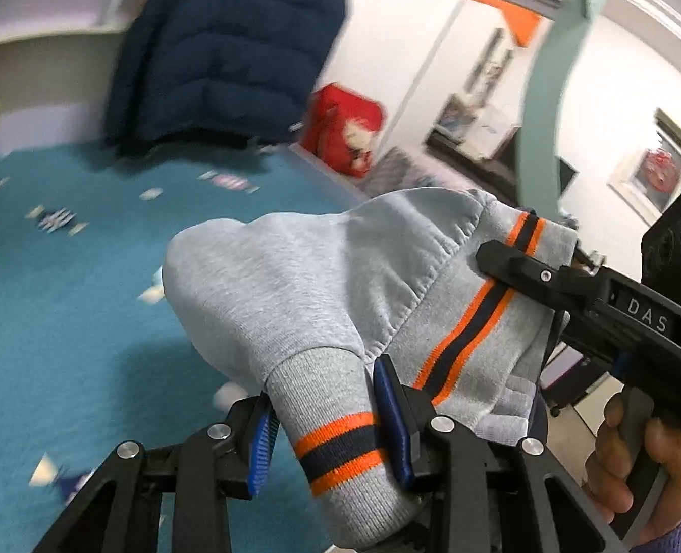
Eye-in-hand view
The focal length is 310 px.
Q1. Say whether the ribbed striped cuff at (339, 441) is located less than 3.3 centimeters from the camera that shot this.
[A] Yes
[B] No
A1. B

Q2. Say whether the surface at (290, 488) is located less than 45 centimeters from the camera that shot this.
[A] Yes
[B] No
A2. A

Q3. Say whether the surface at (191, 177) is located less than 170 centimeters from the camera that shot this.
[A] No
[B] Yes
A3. B

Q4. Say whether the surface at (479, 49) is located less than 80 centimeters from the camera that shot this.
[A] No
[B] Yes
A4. A

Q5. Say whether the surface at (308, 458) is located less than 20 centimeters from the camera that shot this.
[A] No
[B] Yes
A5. B

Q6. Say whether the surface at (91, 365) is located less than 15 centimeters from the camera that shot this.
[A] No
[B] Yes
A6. A

